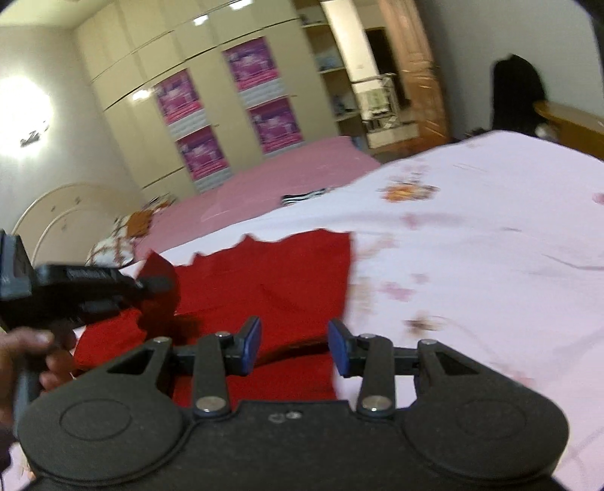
Q: Report the depth value at the pink cover at (264,178). Round it.
A: Roughly 158 centimeters.
Q: Quick check: how far is pixel (111,216) from the wardrobe at (211,125)? Round it.
A: Roughly 120 centimeters.
Q: What distance is pixel (79,144) from the camera at? Round it.
A: Roughly 168 centimeters.
Q: Is the wardrobe at (211,125) or is pixel (111,216) the farther one from the camera?
A: The wardrobe at (211,125).
Q: Along the camera's depth axis, how much farther is pixel (290,132) than the sweater at (287,280)? Round it.
A: Roughly 206 centimeters.
Q: Which one is closer up, pixel (241,312) or pixel (355,368)?
A: Pixel (355,368).
